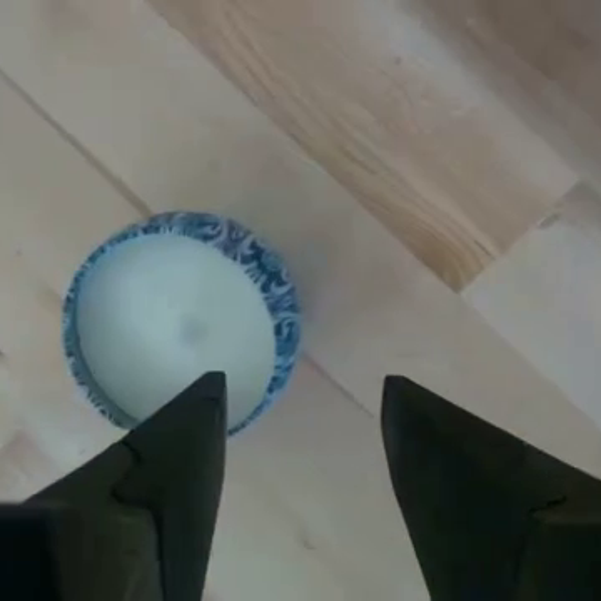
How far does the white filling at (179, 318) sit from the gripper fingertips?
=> The separation between the fingertips and the white filling at (179, 318) measures 4.6 centimeters.
